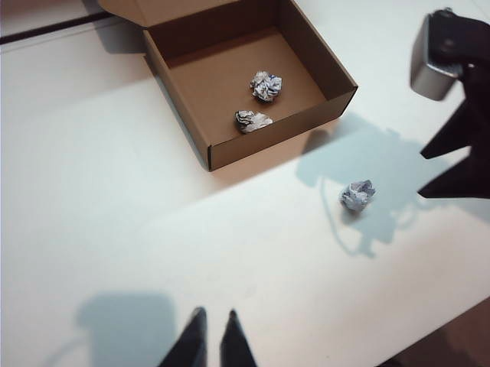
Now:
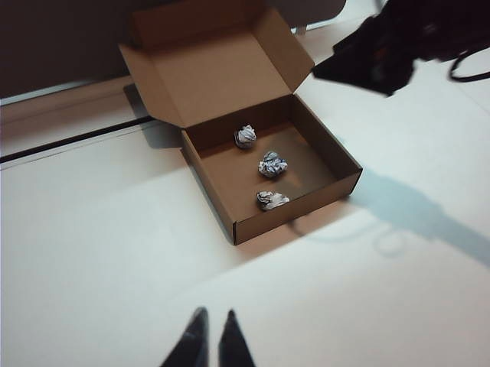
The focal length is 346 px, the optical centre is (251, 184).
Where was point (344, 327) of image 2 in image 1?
[326, 258]
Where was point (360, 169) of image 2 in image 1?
[356, 87]
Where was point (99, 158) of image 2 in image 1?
[43, 63]
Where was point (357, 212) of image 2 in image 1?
[347, 137]
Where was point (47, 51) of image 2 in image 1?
out of view
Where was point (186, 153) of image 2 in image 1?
[150, 60]
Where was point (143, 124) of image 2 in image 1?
[96, 22]
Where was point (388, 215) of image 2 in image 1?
[380, 140]
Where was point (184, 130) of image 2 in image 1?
[146, 30]
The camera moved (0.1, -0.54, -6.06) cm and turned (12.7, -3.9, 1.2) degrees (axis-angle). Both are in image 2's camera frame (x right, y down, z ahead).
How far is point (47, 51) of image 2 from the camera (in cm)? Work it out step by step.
Same point in image 1: out of view, so can't triangulate
Depth by eye ≈ 59.7 cm
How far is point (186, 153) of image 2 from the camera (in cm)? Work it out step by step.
Same point in image 1: (150, 60)
Lens distortion: small
With the camera's turn undone = (150, 60) rotated by (-12.7, 3.9, -1.2) degrees = (178, 144)
Disparity in y = 144 - 153 = -9 px, too small to triangulate
Depth by eye ≈ 58.6 cm
